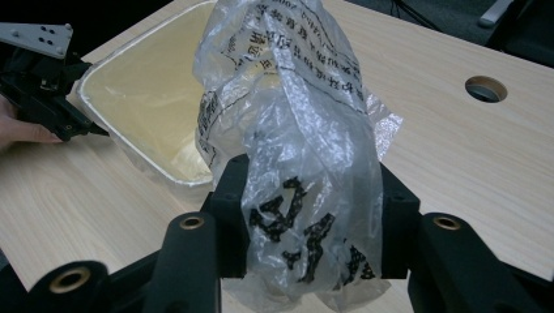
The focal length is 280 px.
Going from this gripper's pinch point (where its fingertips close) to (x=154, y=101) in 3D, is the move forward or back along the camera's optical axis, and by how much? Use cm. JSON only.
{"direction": "forward", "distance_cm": 16.8}

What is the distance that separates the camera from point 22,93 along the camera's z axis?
0.297 m

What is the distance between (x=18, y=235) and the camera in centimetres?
31.0

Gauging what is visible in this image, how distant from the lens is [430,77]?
1.276 feet

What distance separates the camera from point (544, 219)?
0.906 ft

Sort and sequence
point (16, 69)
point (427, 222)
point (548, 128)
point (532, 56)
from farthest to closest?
point (532, 56) → point (548, 128) → point (16, 69) → point (427, 222)

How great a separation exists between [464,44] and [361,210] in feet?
1.536

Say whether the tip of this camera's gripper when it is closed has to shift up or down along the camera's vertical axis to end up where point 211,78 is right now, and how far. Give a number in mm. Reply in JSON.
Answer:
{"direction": "up", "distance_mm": 37}

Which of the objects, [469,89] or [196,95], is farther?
[469,89]

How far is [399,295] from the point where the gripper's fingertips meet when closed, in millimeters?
208

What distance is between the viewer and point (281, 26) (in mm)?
87

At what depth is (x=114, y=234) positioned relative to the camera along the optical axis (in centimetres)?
30.3

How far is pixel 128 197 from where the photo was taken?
1.067 ft

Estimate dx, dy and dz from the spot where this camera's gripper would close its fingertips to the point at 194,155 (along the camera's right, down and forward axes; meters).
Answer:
(-0.106, -0.010, 0.223)

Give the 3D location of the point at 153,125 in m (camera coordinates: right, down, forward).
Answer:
(-0.127, -0.033, 0.293)

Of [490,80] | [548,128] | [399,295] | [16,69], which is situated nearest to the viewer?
[399,295]

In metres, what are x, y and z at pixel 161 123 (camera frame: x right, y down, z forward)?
(-0.121, -0.036, 0.299)

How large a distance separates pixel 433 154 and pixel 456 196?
5.3 centimetres

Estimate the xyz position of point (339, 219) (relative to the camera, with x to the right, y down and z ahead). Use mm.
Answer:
(16, 16, 72)

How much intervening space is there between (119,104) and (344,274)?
0.240 m

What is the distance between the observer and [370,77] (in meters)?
0.398

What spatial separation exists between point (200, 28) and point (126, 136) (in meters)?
0.151

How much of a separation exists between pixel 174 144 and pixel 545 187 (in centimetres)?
40.2

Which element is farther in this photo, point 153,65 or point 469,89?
point 469,89

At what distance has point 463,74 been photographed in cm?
38.7

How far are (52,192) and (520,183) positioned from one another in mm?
527

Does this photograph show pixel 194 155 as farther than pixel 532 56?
No
